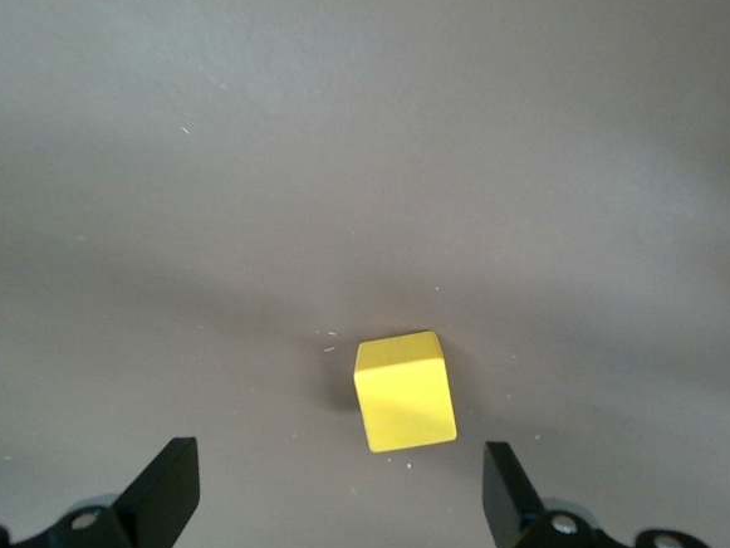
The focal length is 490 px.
At what distance from the camera does the yellow block at <406, 391> appear in cm? No need to be exact. Reply in plain English.
=> The yellow block at <406, 391> sits about 26 centimetres away.
how far between the spot at <337, 272> and the yellow block at <406, 391>
Give it in cm. No need to be exact. Reply in plain English.
=> Somewhere around 9 centimetres.
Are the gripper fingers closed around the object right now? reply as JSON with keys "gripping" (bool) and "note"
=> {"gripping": false, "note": "The fingers are open and apart, not touching the object."}
I'd like to know which is nearer the camera: the spot at <24, 322> or the spot at <323, 40>. Reply in plain English.
=> The spot at <323, 40> is nearer the lens.
Tell me how far into the scene the spot at <48, 175> sits, measured from the camera. Give it in cm. No need to be exact. Reply in plain English.
=> The depth is 30 centimetres.
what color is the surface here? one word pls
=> Gray
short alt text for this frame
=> Yellow block between open black gripper fingers
